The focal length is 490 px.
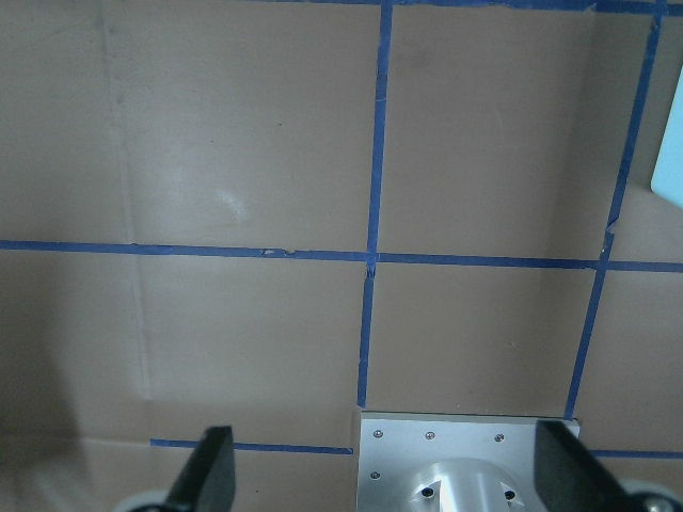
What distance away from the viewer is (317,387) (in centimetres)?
56.1

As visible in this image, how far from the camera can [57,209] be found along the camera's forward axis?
19.53 inches

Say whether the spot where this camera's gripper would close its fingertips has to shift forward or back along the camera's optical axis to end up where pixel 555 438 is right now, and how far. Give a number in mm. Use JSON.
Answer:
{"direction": "back", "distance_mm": 28}

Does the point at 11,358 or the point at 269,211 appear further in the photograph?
the point at 11,358

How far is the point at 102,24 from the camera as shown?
0.436m

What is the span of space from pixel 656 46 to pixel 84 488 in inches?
31.28

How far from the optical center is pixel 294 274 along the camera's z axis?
514mm

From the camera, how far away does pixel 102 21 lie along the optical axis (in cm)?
43.6

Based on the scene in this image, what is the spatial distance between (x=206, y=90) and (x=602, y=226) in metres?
0.404

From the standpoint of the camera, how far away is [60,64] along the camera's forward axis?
0.449 meters

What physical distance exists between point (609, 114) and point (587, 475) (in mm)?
427

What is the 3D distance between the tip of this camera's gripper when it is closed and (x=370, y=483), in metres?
0.486

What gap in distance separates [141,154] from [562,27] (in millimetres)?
403

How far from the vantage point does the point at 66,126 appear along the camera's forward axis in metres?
0.468

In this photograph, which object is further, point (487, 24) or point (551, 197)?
point (551, 197)

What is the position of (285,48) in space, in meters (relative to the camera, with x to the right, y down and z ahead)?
(-0.056, -0.182, 0.440)

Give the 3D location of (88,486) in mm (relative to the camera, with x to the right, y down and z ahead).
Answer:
(-328, 296, 618)

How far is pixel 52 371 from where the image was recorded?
56.1 cm

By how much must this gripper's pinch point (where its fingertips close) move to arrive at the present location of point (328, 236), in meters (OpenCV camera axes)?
(-0.031, -0.077, 0.339)

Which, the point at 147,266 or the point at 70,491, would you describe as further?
the point at 70,491

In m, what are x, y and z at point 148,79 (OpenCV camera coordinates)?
(-0.182, -0.159, 0.452)

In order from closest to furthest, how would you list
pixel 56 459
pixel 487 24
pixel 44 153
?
pixel 487 24
pixel 44 153
pixel 56 459

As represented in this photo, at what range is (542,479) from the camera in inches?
5.49

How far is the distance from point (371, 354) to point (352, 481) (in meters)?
0.182

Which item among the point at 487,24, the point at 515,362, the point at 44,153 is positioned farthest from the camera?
the point at 515,362

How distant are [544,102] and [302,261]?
27.7 centimetres

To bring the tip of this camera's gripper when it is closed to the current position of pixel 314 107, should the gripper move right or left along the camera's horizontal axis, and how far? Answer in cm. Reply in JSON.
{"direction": "left", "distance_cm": 4.2}
